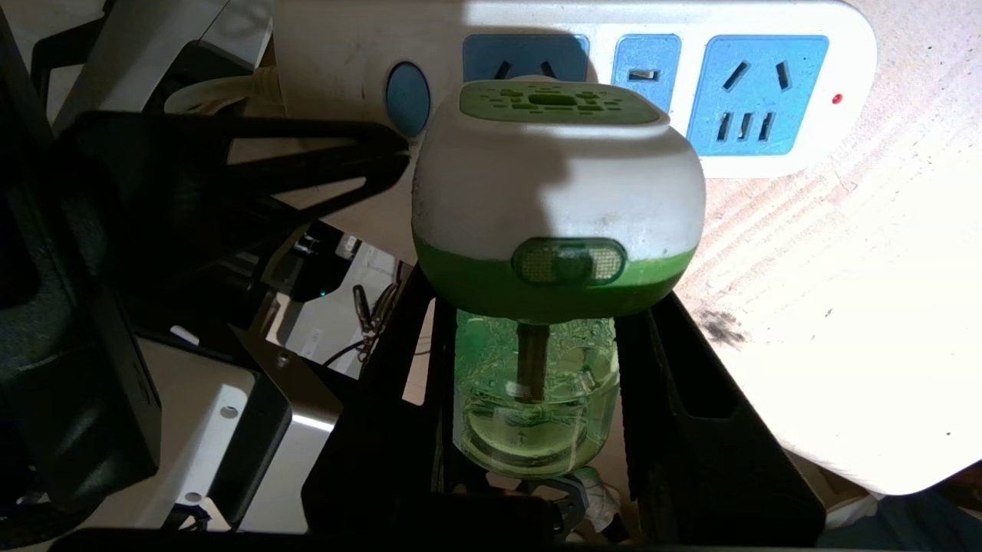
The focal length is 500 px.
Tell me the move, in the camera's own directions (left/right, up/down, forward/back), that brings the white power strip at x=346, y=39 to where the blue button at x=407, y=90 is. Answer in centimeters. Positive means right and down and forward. (2, 1, 1)
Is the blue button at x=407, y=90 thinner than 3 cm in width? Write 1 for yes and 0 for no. 1
